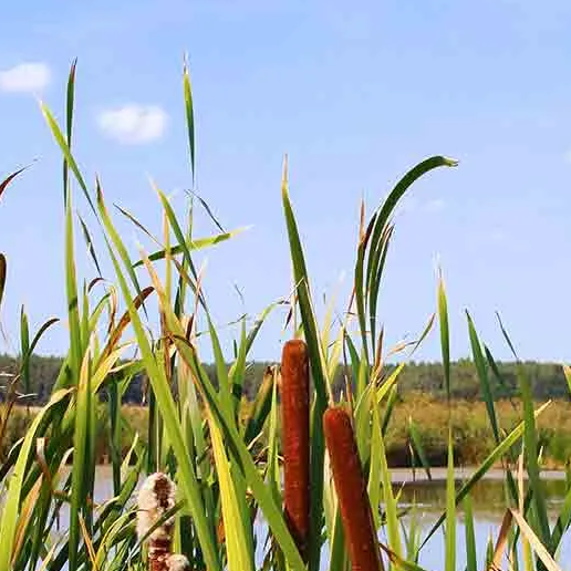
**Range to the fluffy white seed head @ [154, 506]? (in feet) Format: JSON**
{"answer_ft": 4.5}

